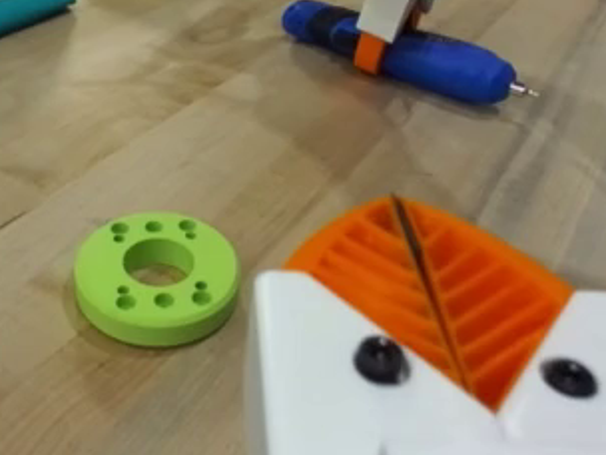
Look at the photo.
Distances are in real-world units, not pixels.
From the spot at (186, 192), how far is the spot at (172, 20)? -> 10.1 inches
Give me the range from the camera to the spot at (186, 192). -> 18.2 inches
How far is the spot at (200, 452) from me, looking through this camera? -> 12.7 inches
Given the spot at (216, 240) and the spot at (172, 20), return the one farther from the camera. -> the spot at (172, 20)
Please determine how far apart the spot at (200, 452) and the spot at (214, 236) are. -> 4.8 inches
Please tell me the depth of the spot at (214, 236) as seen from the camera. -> 15.9 inches
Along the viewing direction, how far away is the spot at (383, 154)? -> 21.0 inches
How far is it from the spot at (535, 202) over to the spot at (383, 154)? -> 4.2 inches
